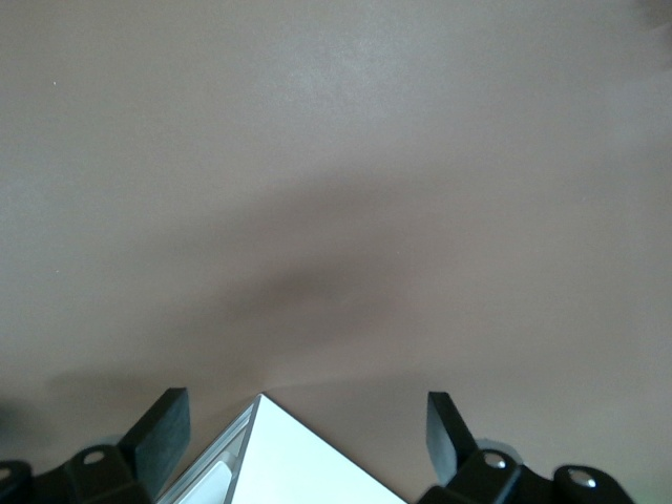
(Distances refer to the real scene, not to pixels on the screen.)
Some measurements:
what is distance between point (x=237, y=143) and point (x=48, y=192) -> I'd say 6.9 inches.
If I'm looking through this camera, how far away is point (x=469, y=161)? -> Depth: 14.0 inches.
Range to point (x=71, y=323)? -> It's 15.5 inches away.
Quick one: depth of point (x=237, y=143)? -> About 13.7 inches from the camera.
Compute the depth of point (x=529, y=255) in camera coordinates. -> Somewhere near 15.0 inches.
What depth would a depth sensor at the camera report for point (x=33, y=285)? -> Estimated at 15.0 inches.
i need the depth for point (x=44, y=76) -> About 13.0 inches.
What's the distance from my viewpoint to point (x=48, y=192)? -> 14.1 inches.
